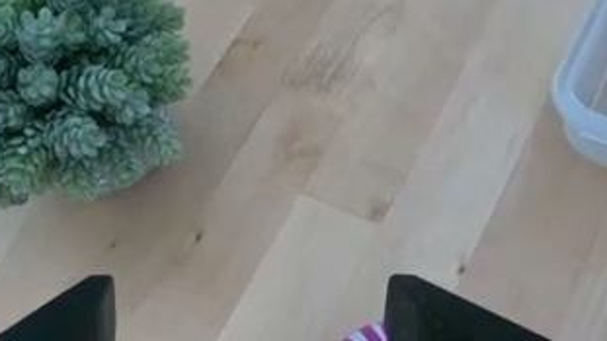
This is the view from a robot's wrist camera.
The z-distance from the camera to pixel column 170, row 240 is 14 in.
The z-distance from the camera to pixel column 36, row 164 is 11 in.
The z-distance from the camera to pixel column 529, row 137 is 14 in.
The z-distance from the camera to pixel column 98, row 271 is 13 in.
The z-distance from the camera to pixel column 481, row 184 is 14 in.
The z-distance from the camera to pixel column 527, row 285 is 13 in.
